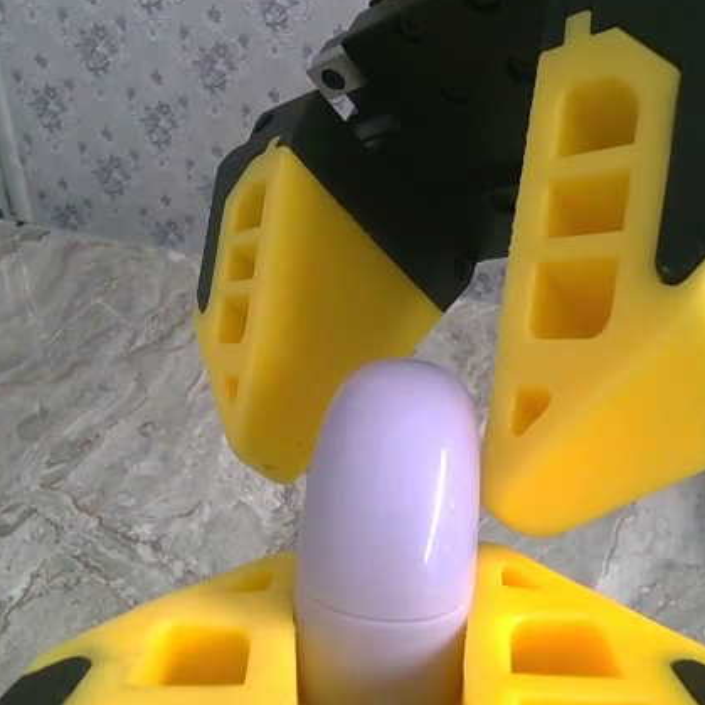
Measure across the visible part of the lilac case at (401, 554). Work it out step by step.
Actual size: about 1.9 cm
Edge pixels: (299, 542), (474, 564)
Apparent size = sqrt((474 - 299)^2 + (564 - 542)^2) = 176 px
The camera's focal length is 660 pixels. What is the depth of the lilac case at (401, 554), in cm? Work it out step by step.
Distance = focal length * actual size / apparent size = 660 * 1.9 / 176 = 7.1 cm
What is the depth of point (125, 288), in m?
0.60
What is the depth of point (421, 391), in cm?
7.6
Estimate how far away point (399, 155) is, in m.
0.15
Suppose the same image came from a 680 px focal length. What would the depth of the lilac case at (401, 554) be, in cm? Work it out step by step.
Distance = focal length * actual size / apparent size = 680 * 1.9 / 176 = 7.3 cm
